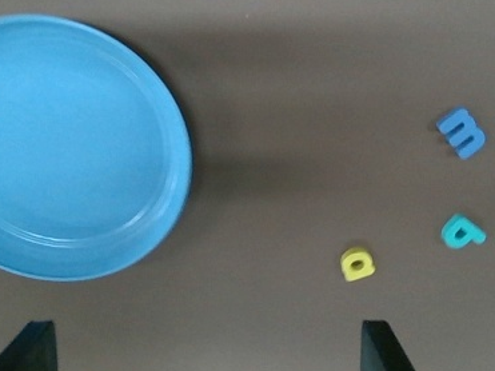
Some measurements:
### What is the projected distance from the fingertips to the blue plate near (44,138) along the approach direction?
around 21.4 centimetres

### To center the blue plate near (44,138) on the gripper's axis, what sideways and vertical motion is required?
13.4 centimetres to the left, 4.3 centimetres up

